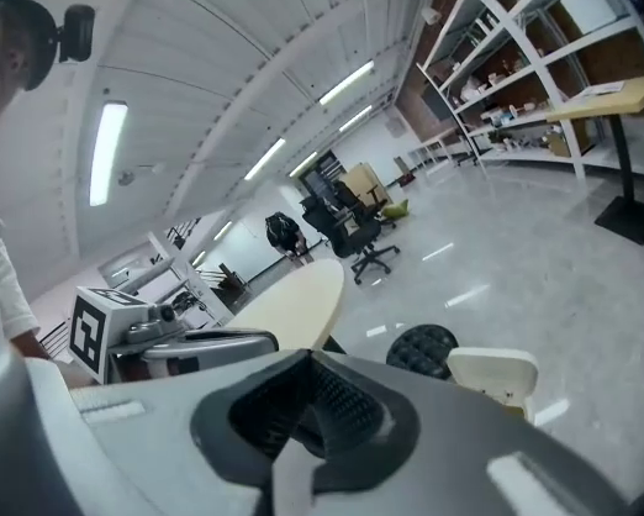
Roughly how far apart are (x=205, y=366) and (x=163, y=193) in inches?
133.98

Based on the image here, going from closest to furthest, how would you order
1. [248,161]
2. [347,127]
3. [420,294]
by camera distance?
[420,294], [248,161], [347,127]

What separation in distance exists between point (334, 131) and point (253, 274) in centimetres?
398.7

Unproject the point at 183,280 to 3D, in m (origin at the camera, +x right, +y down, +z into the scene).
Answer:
(-2.111, 0.352, 2.420)

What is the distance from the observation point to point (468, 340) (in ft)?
2.47

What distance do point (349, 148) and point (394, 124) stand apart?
4.450 feet

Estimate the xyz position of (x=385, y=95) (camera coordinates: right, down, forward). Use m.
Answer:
(1.668, -4.096, 3.765)

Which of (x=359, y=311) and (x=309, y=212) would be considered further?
(x=309, y=212)

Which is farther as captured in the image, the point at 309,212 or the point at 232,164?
the point at 232,164

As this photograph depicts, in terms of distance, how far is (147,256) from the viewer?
19.042ft

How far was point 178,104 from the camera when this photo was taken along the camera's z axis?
48.71 inches

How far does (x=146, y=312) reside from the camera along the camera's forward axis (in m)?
0.12

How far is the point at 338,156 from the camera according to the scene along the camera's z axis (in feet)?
14.18

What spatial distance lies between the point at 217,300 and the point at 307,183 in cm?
324.9

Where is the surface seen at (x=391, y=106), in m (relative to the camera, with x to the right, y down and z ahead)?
(1.832, -3.846, 3.895)

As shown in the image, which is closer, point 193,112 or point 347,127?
point 193,112

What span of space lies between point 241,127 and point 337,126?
2.48 meters

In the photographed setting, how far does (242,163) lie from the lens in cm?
338.9

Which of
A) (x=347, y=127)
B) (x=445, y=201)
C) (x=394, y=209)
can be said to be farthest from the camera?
(x=347, y=127)

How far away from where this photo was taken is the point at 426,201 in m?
2.69

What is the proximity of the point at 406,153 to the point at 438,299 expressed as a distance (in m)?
4.53

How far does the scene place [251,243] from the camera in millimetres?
4190

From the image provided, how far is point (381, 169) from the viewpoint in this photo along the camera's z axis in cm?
440.0
